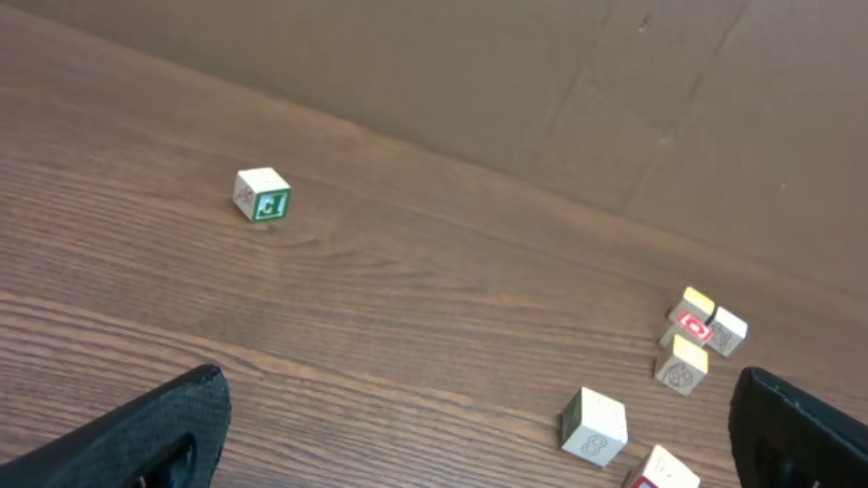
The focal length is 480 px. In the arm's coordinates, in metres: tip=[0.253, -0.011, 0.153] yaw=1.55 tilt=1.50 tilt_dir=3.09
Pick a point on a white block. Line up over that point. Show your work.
White block: pixel (683, 360)
Going straight down, the gripper lands: below the picture
Offset right in the picture ~ 0.233 m
Offset up in the picture ~ 0.208 m
Picture right, in the arm's axes = (cos(yaw), sin(yaw)) = (cos(1.55), sin(1.55)) = (0.021, 1.000)
Picture up, in the arm's axes = (-sin(yaw), cos(yaw)) = (-1.000, 0.021)
Move = offset right * picture right + offset up * picture up = 0.233 * (0.021, 1.000) + 0.208 * (-1.000, 0.021) = (-0.203, 0.237) m
Goal = tip + move = (0.253, -0.011) + (-0.203, 0.237) = (0.050, 0.226) m
Length of the move = sqrt((-0.203)**2 + 0.237**2) = 0.312 m
Lined up to begin with (within 0.02 m)? 0.312 >= 0.02, so no
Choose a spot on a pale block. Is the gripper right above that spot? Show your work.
Pale block: pixel (728, 326)
Going straight down, the gripper lands: below the picture
Offset right in the picture ~ 0.314 m
Offset up in the picture ~ 0.277 m
Picture right, in the arm's axes = (cos(yaw), sin(yaw)) = (cos(1.55), sin(1.55)) = (0.021, 1.000)
Picture up, in the arm's axes = (-sin(yaw), cos(yaw)) = (-1.000, 0.021)
Move = offset right * picture right + offset up * picture up = 0.314 * (0.021, 1.000) + 0.277 * (-1.000, 0.021) = (-0.270, 0.320) m
Goal = tip + move = (0.253, -0.011) + (-0.270, 0.320) = (-0.017, 0.309) m
Length of the move = sqrt((-0.270)**2 + 0.320**2) = 0.419 m
Lined up (within 0.02 m)? 0.419 >= 0.02, so no
